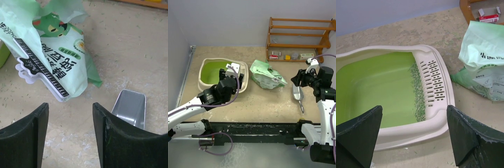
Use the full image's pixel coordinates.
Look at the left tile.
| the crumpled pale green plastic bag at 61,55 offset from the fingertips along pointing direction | 6 inches |
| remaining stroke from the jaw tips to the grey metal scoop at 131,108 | 4 inches |
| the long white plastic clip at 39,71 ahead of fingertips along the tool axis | 4 inches |
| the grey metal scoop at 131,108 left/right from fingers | 6 inches to the right |
